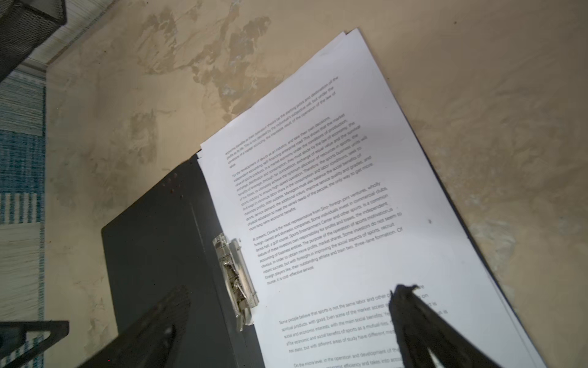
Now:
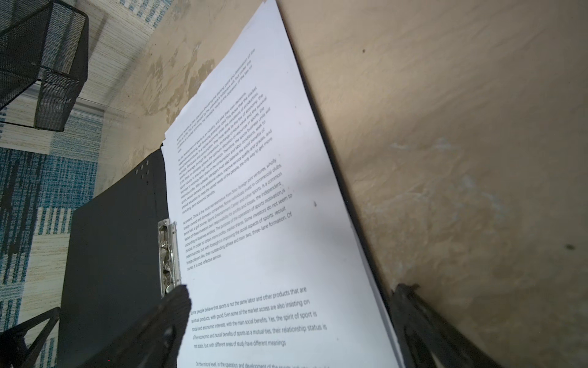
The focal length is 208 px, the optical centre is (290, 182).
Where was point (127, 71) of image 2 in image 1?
[93, 20]
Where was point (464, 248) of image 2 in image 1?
[536, 153]
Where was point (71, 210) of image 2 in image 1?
[10, 195]
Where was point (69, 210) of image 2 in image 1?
[8, 195]
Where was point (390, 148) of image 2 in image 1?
[480, 95]
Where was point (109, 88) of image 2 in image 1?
[58, 40]
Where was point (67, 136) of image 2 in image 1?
out of view
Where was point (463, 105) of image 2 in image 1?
[534, 64]
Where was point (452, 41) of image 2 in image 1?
[526, 21]
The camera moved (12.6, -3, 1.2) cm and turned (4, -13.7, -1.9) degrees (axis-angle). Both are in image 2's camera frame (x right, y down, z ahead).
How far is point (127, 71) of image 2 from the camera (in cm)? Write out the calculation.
In image 1: (93, 20)
Lens distortion: small, but non-square pixels can throw off triangulation
Depth ≈ 51.2 cm
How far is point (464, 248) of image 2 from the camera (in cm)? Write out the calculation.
In image 1: (536, 153)
Lens distortion: small
Without the rotation = (536, 153) rotated by (-4, 13.7, 1.9) degrees = (705, 171)
Parallax in x = 705 - 464 = 241 px
Pixels from centre = 705 - 290 = 415 px
Depth = (focal length · move right - pixels from centre · move ahead) / parallax = (208 · 12.6 - 415 · 1.2) / 241 = (2620.8 - 498) / 241 = 2122.8 / 241 = 8.8 cm
